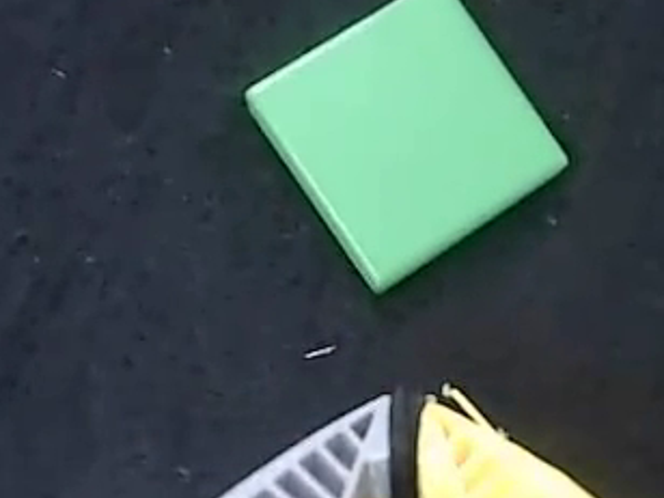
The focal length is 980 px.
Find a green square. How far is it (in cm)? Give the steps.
Position in the image: (408, 134)
Endpoints: (340, 33), (474, 231)
Span in pixels = √((474 − 340)² + (231 − 33)²) = 239 px
True span ≈ 3.5 cm
Distance = focal length × true span / span in pixels = 980 × 3.5 / 239 = 14.4 cm
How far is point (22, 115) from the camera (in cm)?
14.5
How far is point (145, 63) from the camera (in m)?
0.148
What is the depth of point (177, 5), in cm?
14.9
